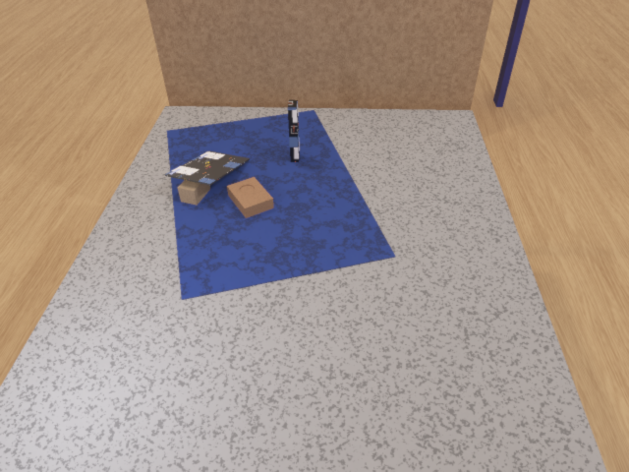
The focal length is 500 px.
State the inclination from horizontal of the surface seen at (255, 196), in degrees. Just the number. 2
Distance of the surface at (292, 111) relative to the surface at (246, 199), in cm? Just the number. 23
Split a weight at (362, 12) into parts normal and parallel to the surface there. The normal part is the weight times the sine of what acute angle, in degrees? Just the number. 0
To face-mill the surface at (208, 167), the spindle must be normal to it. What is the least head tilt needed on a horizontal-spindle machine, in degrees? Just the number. 74
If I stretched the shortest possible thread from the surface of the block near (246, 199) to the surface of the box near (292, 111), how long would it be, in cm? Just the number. 13
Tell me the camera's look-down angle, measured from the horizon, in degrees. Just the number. 42
